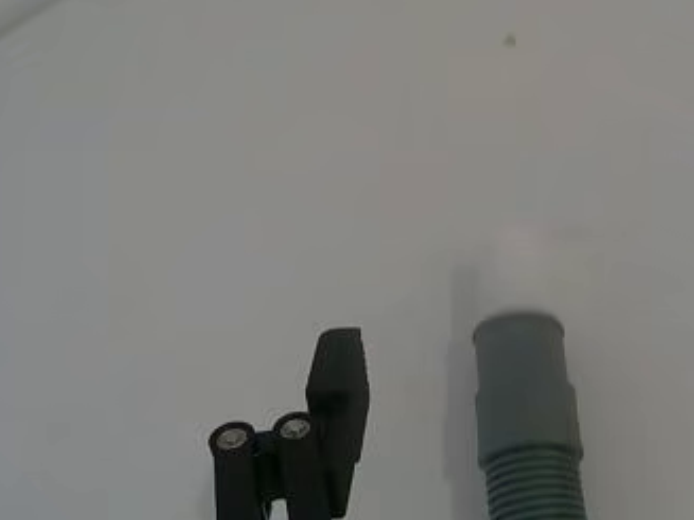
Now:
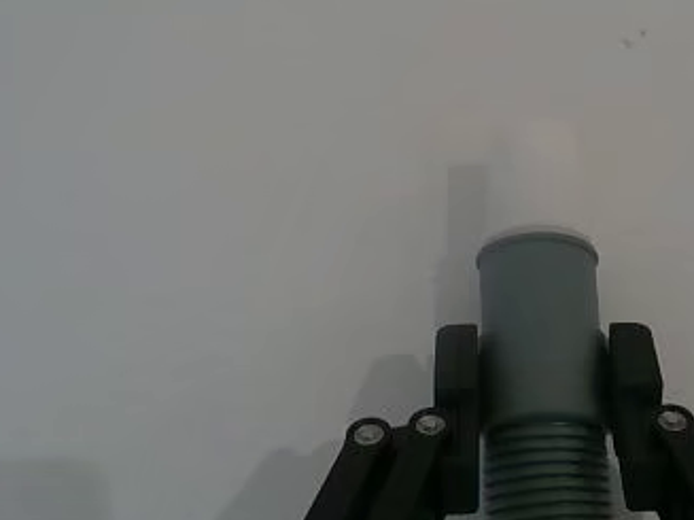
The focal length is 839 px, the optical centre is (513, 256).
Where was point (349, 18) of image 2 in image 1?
[367, 159]
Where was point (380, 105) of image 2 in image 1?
[394, 225]
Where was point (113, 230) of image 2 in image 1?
[193, 335]
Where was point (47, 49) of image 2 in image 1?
[137, 199]
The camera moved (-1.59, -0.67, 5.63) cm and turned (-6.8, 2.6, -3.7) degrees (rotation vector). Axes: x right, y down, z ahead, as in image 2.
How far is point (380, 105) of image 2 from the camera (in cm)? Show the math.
In image 1: (394, 225)
Lens distortion: small
Corrected for the turn = (394, 225) rotated by (6.8, -2.6, 3.7) degrees = (359, 115)
Parallax in x = 359 - 380 = -21 px
Pixels from centre = 359 - 513 = -154 px
Depth = (focal length × move right - pixels from centre × move ahead) / parallax = (839 × (-1.59) - (-154) × 5.63) / (-21) = (-1334.01 - (-867.02)) / (-21) = -466.99 / (-21) = 22.2 cm
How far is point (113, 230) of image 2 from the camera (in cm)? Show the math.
In image 1: (193, 335)
Lens distortion: small
Corrected for the turn = (193, 335) rotated by (6.8, -2.6, 3.7) degrees = (148, 213)
Parallax in x = 148 - 113 = 35 px
Pixels from centre = 148 - 513 = -365 px
Depth = (focal length × move right - pixels from centre × move ahead) / parallax = (839 × (-1.59) - (-365) × 5.63) / 35 = (-1334.01 - (-2054.95)) / 35 = 720.94 / 35 = 20.6 cm
